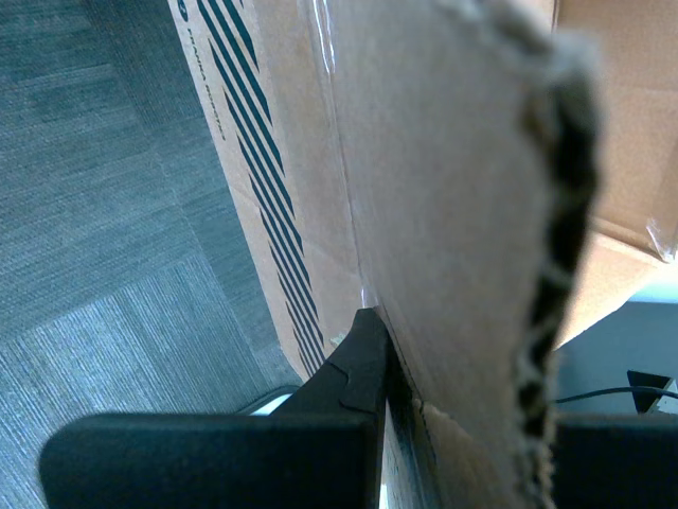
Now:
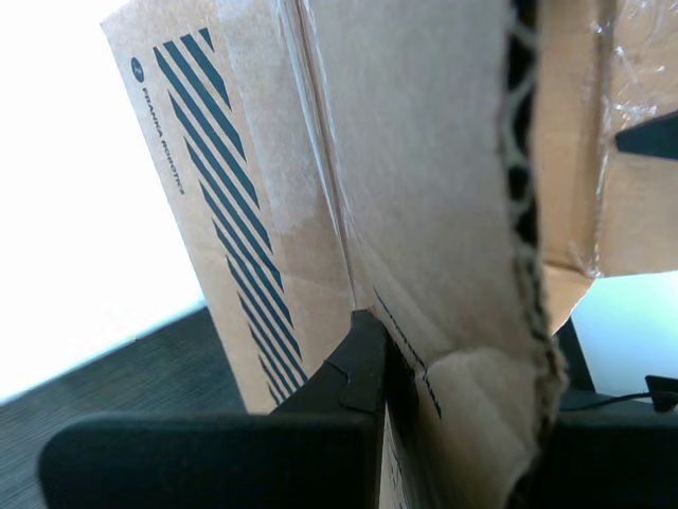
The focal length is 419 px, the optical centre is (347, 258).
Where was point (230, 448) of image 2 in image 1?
on the gripper
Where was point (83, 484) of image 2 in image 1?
on the gripper
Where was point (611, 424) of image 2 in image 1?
on the gripper
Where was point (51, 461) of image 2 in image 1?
on the gripper
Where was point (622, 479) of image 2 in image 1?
on the gripper
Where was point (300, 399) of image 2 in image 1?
on the gripper
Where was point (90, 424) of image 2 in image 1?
on the gripper
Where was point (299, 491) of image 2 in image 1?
on the gripper
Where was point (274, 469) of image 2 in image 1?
on the gripper
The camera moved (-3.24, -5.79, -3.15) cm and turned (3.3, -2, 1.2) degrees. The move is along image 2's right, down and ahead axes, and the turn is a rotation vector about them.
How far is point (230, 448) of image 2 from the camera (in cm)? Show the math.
Match in image 1: it moves with the camera, so can't triangulate
Depth by eye ~ 3.4 cm
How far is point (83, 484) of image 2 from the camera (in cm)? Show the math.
Match in image 1: it moves with the camera, so can't triangulate
Depth by eye ~ 3.5 cm
